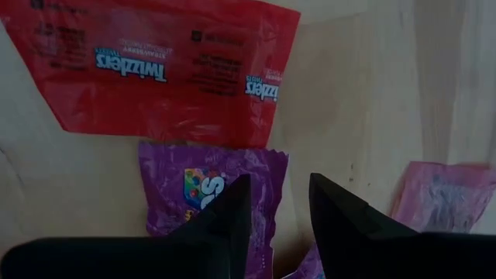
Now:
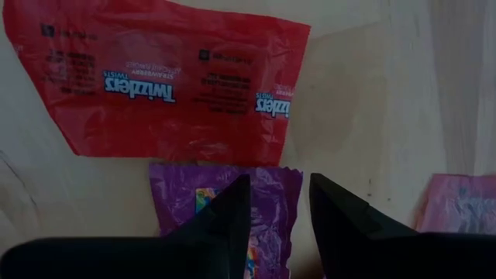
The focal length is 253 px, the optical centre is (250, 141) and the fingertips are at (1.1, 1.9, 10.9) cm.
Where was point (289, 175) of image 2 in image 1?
[275, 158]
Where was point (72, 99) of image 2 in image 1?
[62, 74]
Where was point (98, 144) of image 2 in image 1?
[87, 121]
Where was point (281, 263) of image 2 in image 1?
[265, 242]
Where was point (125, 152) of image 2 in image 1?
[115, 129]
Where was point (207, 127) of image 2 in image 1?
[197, 108]
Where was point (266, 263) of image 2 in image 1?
[251, 242]
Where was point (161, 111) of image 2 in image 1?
[152, 90]
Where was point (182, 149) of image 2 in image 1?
[172, 129]
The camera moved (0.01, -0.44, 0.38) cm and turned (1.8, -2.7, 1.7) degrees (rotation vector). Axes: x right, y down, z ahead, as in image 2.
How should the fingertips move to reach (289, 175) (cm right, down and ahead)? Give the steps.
Match in image 1: (275, 158)
Lens distortion: small
Without the rotation = (275, 158) rotated by (-1.8, 2.7, -1.7) degrees = (288, 165)
Disparity in y = 165 − 175 = -10 px
Pixels from centre = 165 − 141 = 24 px
Depth = (focal length × move down − pixels from centre × move ahead) / disparity = (253 × (-0.44) − 24 × 0.38) / (-10) = (-111.32 − 9.12) / (-10) = -120.44 / (-10) = 12.0 cm
Right of the camera = (x − centre x) × depth / focal length = (289 − 250) × 12.0 / 253 = 1.8 cm
Down from the camera = (y − centre y) × depth / focal length = (175 − 141) × 12.0 / 253 = 1.6 cm
From the fingertips = (right, down, depth) − fingertips = (1.8, 1.6, 12.0) − (1.1, 1.9, 10.9) = (0.7, -0.3, 1.1) cm
Between the fingers? maybe
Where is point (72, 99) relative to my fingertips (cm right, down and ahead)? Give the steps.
Match in image 1: (62, 74)
Lens distortion: small
Without the rotation = (62, 74) rotated by (-1.8, 2.7, -1.7) degrees = (79, 90)
Disparity in y = 90 − 99 = -9 px, too small to triangulate
Estimated depth ≈ 9.6 cm
Right of the camera = (x − centre x) × depth / focal length = (72 − 250) × 9.6 / 253 = -6.8 cm
Down from the camera = (y − centre y) × depth / focal length = (99 − 141) × 9.6 / 253 = -1.6 cm
From the fingertips = (right, down, depth) − fingertips = (-6.8, -1.6, 9.6) − (1.1, 1.9, 10.9) = (-7.9, -3.5, -1.3) cm
Between the fingers? no
